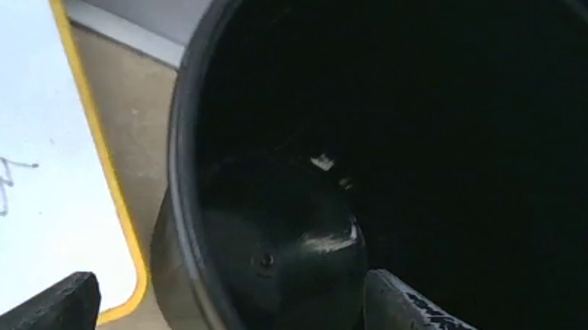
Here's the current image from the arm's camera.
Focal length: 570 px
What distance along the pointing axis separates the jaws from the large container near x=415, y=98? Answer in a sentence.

In the pointing direction, the distance still to close between the jaws and the large container near x=415, y=98 is 19.7 cm.

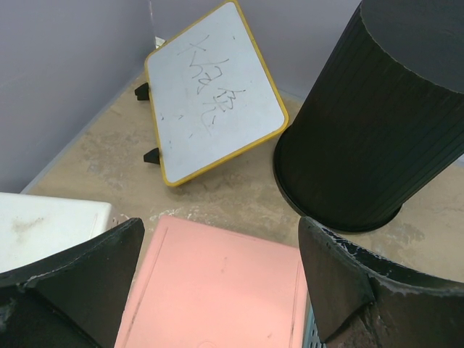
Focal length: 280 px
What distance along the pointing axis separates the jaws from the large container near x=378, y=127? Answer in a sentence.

In the pointing direction, the distance still to close between the jaws and the large container near x=378, y=127 is 14.7 cm.

